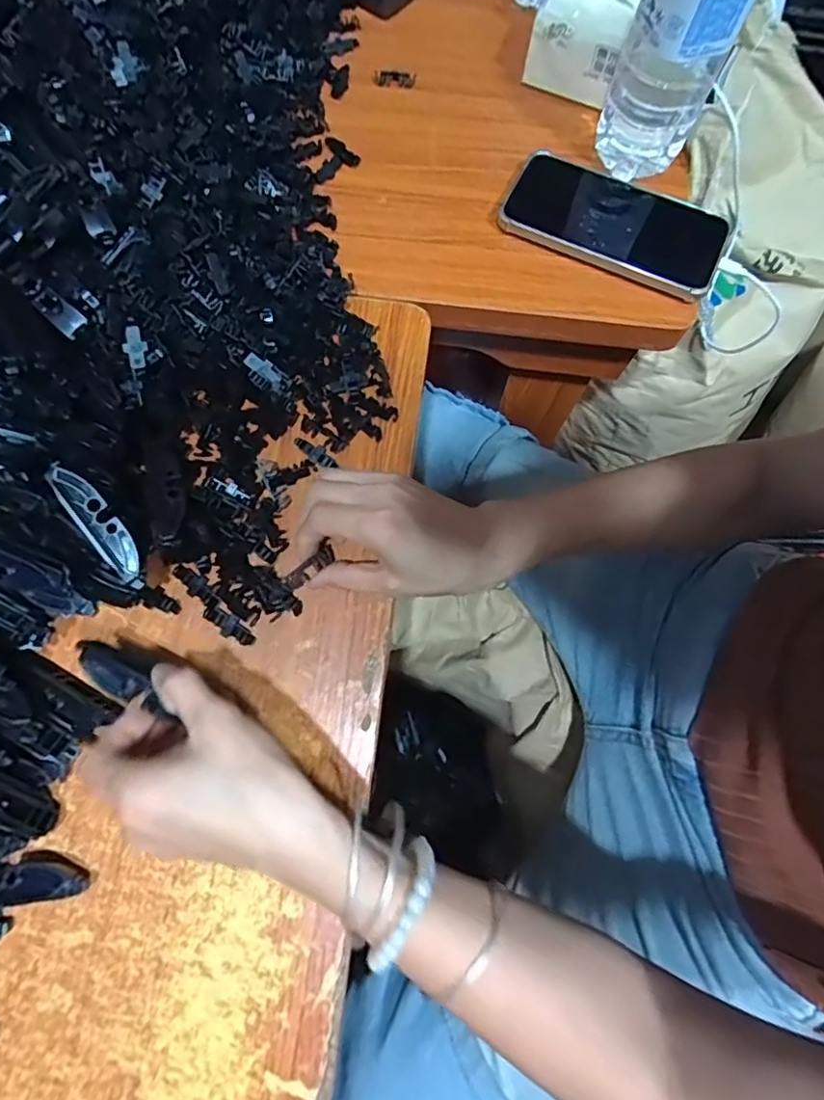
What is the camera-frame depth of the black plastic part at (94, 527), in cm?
31.8
